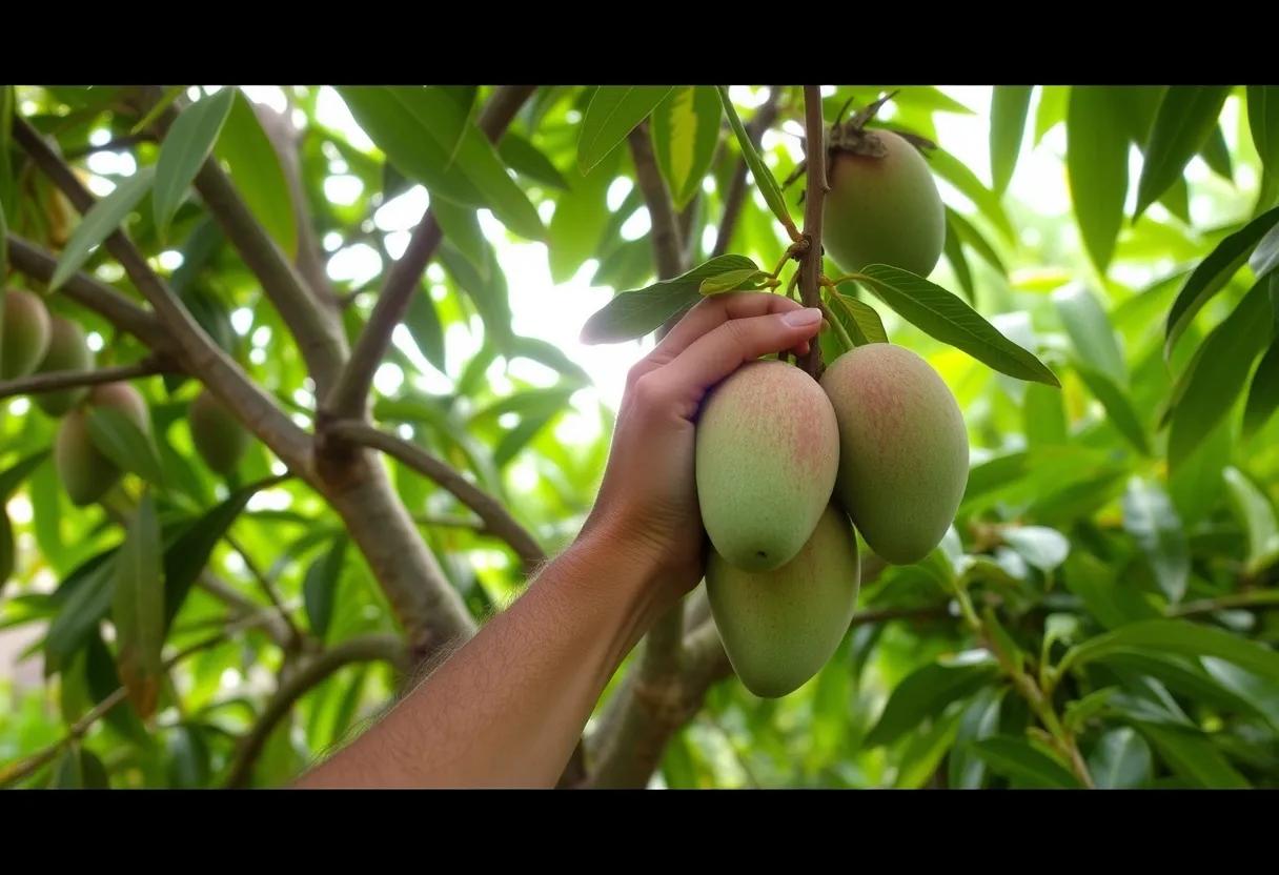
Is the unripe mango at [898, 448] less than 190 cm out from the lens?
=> yes
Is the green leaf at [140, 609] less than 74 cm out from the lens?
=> no
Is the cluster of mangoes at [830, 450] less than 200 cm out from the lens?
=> yes
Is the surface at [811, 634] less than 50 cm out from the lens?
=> no
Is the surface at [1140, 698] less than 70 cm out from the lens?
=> no
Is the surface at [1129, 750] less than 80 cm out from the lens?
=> no
